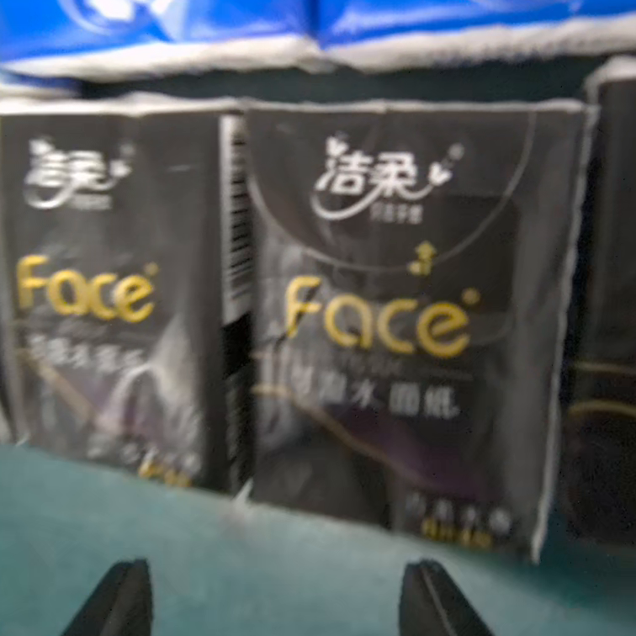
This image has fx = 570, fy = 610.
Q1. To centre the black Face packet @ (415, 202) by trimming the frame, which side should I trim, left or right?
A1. left

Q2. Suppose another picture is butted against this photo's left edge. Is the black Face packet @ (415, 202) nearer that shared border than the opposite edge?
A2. no

